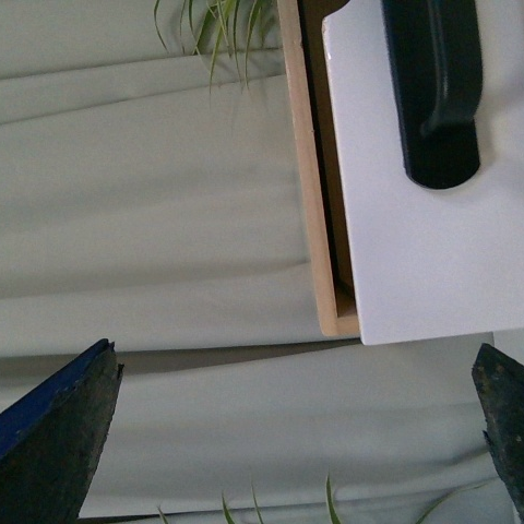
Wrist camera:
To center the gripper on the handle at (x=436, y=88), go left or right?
For the handle at (x=436, y=88), it's right.
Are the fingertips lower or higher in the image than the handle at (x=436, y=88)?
The fingertips are lower in the image.
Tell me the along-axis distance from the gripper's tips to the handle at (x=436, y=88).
8.3cm.
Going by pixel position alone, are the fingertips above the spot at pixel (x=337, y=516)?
Yes.
